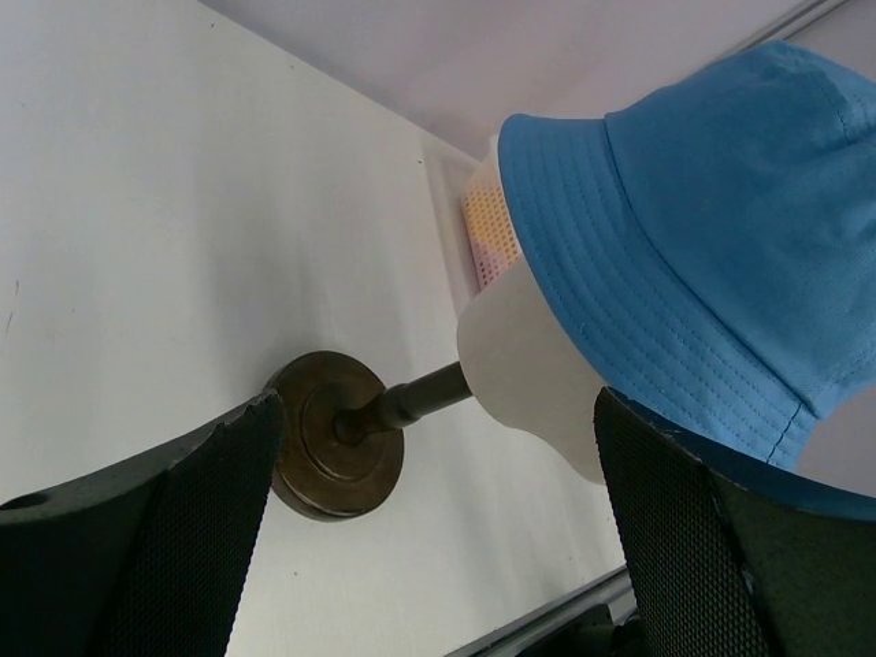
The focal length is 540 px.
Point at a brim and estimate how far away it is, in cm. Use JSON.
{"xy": [631, 315], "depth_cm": 23.4}
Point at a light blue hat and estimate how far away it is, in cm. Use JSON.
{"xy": [694, 225], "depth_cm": 22.7}
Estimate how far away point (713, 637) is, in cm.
8.4
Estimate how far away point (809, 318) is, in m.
0.219
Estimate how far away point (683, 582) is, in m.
0.094
